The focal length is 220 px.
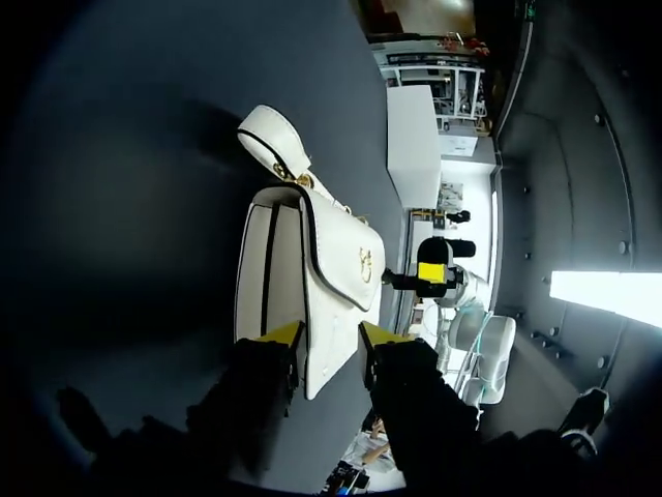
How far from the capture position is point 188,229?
4.10 inches

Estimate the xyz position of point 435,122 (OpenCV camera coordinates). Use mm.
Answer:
(305, -360, 508)

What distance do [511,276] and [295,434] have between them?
534.7 cm

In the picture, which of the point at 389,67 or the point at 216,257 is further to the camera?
the point at 389,67

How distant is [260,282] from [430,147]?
571 mm

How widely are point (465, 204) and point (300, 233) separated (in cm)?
577.4

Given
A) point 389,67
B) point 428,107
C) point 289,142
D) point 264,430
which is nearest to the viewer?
point 264,430

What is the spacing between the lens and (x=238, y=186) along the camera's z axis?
135 mm

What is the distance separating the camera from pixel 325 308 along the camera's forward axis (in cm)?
13.5

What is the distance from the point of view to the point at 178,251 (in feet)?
0.325

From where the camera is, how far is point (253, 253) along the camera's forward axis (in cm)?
14.0

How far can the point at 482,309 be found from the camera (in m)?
0.426

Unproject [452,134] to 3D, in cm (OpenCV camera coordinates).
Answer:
(264.1, -244.8, 375.7)

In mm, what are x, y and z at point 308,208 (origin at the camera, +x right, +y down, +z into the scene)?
(-13, -22, 126)

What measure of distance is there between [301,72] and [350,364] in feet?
1.582

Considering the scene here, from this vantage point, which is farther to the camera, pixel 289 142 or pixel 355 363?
pixel 355 363

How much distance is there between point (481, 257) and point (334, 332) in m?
5.630

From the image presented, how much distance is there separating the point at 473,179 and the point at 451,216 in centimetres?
129.4

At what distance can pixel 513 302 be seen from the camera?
3.428 meters

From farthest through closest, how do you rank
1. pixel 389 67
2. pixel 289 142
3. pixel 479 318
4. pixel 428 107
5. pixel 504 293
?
1. pixel 504 293
2. pixel 389 67
3. pixel 428 107
4. pixel 479 318
5. pixel 289 142

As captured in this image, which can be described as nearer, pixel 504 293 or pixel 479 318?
pixel 479 318

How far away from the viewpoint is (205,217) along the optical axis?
0.375 feet

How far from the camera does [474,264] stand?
14.732ft
